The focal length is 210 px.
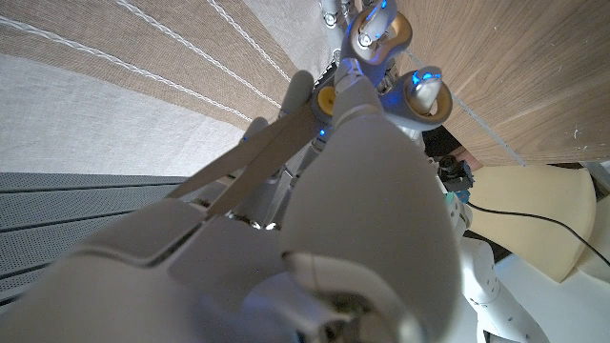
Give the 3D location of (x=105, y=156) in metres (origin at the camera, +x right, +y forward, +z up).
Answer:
(-0.566, 0.589, 0.057)

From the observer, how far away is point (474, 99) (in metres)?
0.480

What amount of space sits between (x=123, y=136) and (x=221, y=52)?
34.4cm

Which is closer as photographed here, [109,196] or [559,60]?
[559,60]

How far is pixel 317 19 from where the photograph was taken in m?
0.767

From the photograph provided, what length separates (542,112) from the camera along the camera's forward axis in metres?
0.353

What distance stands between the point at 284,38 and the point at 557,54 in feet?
2.185

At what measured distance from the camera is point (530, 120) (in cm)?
38.8

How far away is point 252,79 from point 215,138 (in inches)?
10.02

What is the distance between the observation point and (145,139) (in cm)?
63.0

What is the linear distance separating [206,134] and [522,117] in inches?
34.21

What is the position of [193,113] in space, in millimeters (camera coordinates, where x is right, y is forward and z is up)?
(-370, 677, 193)

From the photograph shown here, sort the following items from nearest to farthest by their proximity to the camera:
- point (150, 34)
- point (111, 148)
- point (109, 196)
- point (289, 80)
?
point (150, 34), point (111, 148), point (289, 80), point (109, 196)

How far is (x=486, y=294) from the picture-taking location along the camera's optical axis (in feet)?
1.052

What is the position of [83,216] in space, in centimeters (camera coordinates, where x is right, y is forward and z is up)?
(-116.6, 109.6, -18.0)

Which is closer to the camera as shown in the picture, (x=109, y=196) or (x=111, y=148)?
(x=111, y=148)

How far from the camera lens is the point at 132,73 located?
1.595 feet

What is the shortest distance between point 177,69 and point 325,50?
0.607 metres

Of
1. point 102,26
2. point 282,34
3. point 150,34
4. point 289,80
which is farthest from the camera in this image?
point 289,80

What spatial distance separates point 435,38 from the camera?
433mm

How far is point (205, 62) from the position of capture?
0.585m

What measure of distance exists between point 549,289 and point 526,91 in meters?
1.271

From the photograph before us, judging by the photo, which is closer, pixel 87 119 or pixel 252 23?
pixel 87 119
